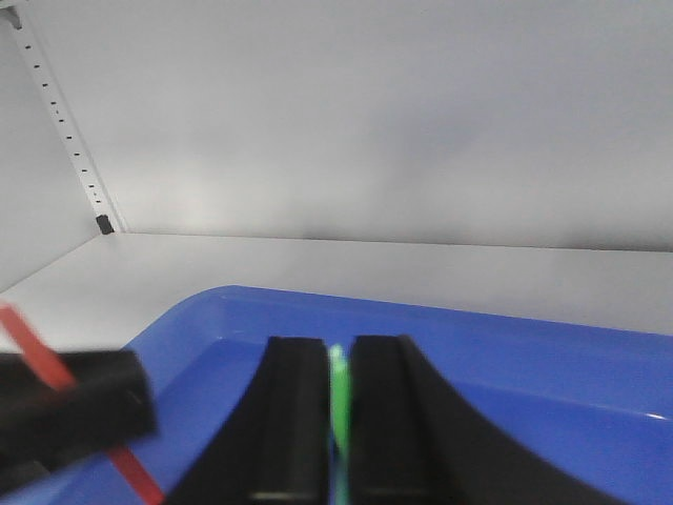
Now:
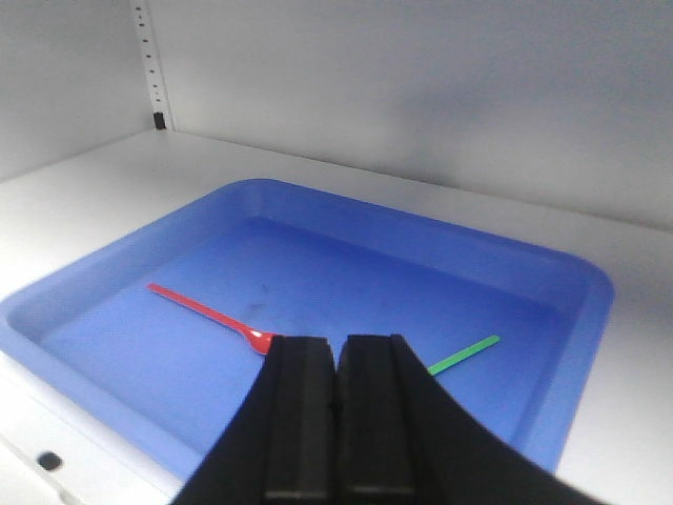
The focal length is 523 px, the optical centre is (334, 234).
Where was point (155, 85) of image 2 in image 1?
[91, 185]
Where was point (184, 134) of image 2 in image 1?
[135, 234]
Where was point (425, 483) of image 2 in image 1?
on the gripper
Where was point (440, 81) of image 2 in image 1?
[425, 118]
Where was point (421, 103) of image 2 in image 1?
[406, 150]
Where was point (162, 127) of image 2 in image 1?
[109, 231]
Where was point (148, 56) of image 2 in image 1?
[77, 154]
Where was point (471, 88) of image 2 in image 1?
[467, 120]
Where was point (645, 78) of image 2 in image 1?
out of view
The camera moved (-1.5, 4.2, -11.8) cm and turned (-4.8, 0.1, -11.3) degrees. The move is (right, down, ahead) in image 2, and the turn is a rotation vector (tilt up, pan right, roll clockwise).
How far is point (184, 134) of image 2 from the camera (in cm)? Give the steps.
Same point in image 1: (135, 234)
Lens distortion: small
With the camera's turn undone = (135, 234) rotated by (4.8, -0.1, 11.3) degrees = (141, 151)
Parallax in x = 141 − 184 = -43 px
Pixels from centre = 141 − 334 = -193 px
Depth = (focal length × move right − pixels from centre × move ahead) ÷ parallax = (523 × (-1.5) − (-193) × (-11.8)) ÷ (-43) = (-784.5 − 2277.4) ÷ (-43) = -3061.9 ÷ (-43) = 71.2 cm
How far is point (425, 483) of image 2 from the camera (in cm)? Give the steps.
Same point in image 1: it moves with the camera, so can't triangulate
Depth ≈ 7.1 cm
